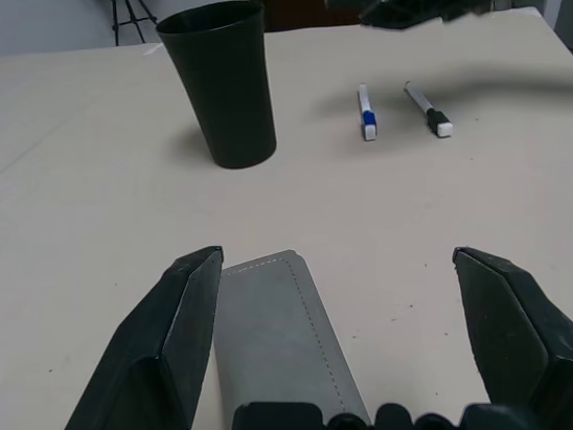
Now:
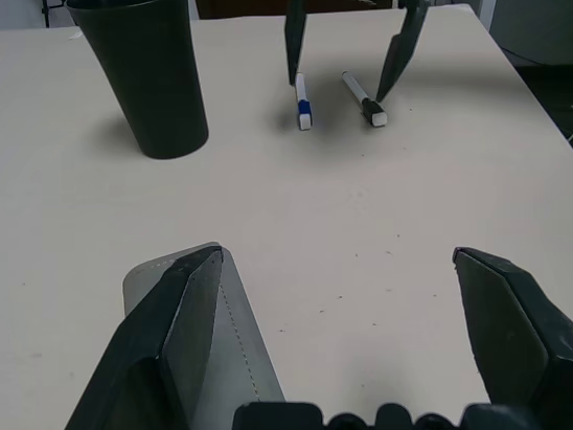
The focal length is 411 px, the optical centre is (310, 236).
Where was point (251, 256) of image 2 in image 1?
[323, 264]
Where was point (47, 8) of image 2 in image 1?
[117, 25]
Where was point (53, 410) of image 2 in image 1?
hidden
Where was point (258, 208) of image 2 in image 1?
[328, 217]
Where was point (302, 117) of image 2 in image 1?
[367, 128]
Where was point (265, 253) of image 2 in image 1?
[336, 261]
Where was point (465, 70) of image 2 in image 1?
[534, 77]
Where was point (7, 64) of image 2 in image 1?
[91, 81]
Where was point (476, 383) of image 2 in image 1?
hidden
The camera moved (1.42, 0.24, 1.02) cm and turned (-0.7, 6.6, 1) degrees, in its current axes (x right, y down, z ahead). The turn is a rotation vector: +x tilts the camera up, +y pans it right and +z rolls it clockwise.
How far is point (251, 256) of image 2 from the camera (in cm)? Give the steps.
In image 1: (323, 264)
Lens distortion: small
Without the rotation = (323, 264) rotated by (0.7, -6.6, -1) degrees = (276, 259)
Shift in x = 276 − 251 = 25 px
Pixels from centre = 276 − 310 = -34 px
Depth = (focal length × move right − pixels from centre × move ahead) / shift = (411 × 1.42 − (-34) × 1.02) / 25 = (583.62 − (-34.68)) / 25 = 618.3 / 25 = 24.7 cm
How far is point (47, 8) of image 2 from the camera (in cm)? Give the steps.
In image 1: (117, 25)
Lens distortion: small
Without the rotation = (117, 25) rotated by (0.7, -6.6, -1) degrees = (50, 9)
Shift in x = 50 − 47 = 3 px, too small to triangulate
Estimated depth ≈ 186.0 cm
